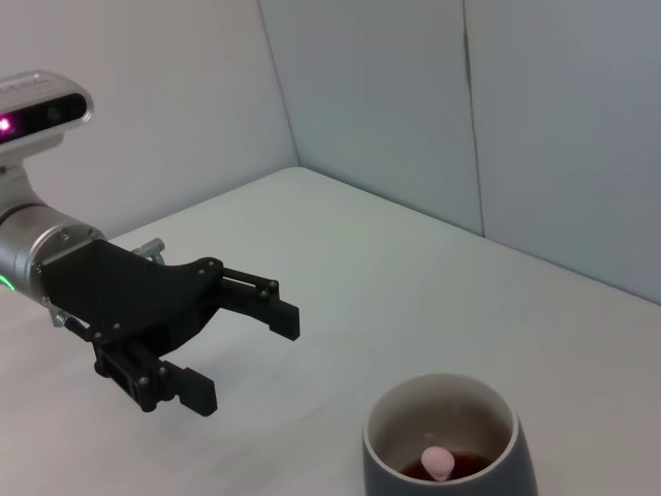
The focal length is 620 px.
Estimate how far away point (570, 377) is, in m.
0.45
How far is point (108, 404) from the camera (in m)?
0.53
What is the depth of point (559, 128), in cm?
50.9
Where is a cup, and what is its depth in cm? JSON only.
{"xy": [450, 412], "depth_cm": 36.3}
